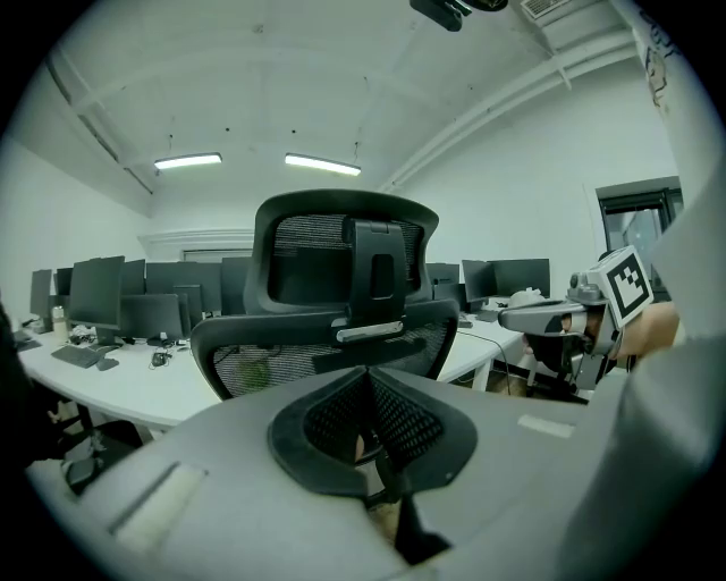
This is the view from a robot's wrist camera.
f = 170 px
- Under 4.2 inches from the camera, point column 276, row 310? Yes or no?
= No.
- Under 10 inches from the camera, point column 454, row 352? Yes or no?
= No.
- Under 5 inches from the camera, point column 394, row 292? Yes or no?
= No.
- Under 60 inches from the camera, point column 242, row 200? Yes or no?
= No.
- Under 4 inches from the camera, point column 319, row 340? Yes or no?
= No.
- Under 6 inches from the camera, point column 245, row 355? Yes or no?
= No.
